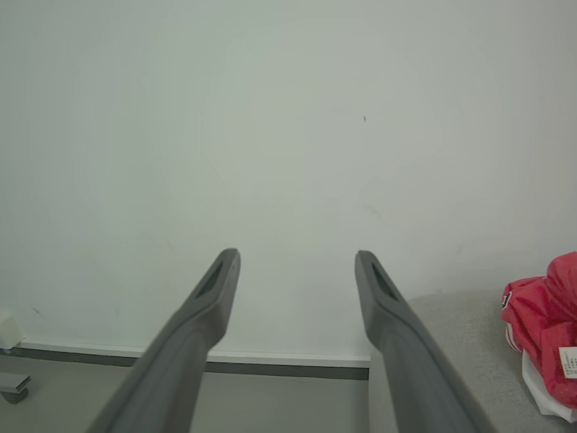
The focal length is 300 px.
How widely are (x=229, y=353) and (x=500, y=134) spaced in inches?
29.31

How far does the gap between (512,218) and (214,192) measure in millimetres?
554

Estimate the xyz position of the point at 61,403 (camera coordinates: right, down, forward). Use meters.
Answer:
(-0.583, 0.474, 0.710)

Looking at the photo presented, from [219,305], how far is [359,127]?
47.3 centimetres

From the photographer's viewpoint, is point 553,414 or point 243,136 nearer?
point 553,414

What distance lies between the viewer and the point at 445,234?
1.764ft

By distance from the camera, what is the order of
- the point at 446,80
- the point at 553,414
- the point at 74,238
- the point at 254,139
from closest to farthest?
the point at 553,414
the point at 446,80
the point at 254,139
the point at 74,238

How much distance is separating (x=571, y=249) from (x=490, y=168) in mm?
228

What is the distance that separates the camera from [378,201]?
21.23 inches

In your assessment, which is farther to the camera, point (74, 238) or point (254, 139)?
point (74, 238)

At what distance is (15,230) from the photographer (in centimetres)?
71.4

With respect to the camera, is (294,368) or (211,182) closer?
(211,182)

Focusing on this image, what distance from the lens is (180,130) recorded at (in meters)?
0.561

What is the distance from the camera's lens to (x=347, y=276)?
1.981 feet

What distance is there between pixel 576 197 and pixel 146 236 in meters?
0.826

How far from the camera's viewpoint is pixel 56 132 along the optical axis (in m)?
0.606

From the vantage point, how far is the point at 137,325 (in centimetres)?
75.8

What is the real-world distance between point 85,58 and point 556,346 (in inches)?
30.97

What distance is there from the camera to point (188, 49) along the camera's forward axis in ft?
1.676

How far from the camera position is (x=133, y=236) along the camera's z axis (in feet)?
2.163

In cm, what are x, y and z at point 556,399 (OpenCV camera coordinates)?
(23.3, 15.8, 22.5)

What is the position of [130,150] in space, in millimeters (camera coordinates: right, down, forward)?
(-309, -127, 591)

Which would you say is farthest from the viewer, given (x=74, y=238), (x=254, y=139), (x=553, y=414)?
(x=74, y=238)
